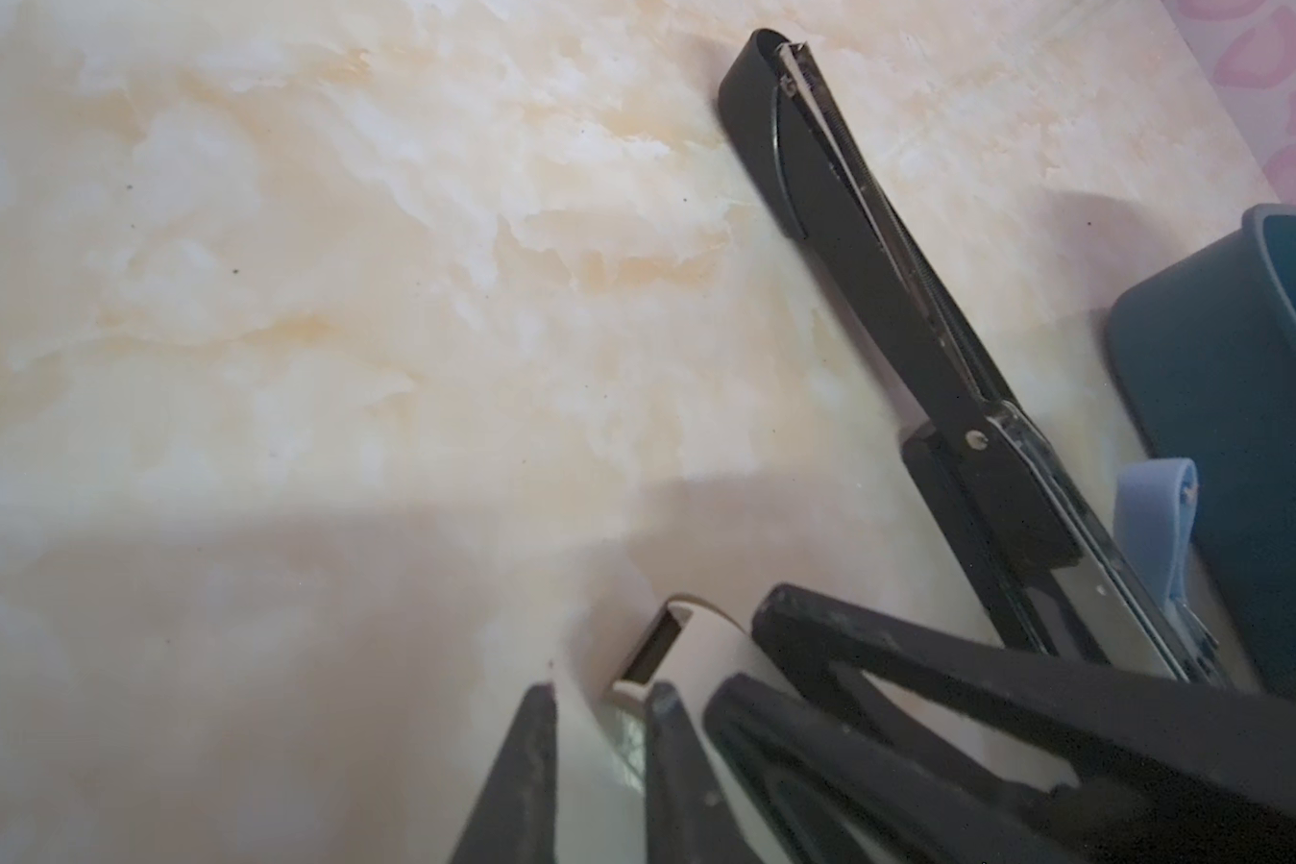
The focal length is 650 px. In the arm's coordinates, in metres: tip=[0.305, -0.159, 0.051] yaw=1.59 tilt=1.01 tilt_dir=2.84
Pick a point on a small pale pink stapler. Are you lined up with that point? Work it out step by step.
Small pale pink stapler: pixel (682, 639)
Where the gripper would land if it went straight down: (491, 719)
Error right in the image: about 0.031 m
Error up in the image: about 0.013 m
Image right, in the arm's axes = (cos(yaw), sin(yaw)) = (cos(1.59), sin(1.59)) = (-0.019, 1.000)
Image up, in the arm's axes = (-sin(yaw), cos(yaw)) = (-1.000, -0.019)
Move = error right * image right + error up * image up = 0.031 * (-0.019, 1.000) + 0.013 * (-1.000, -0.019) = (-0.014, 0.031) m
Target = tip + move = (0.305, -0.159) + (-0.014, 0.031) = (0.291, -0.128) m
Length of the move = sqrt((-0.014)^2 + 0.031^2) = 0.034 m
Lined up (within 0.02 m)? 0.034 >= 0.02, so no
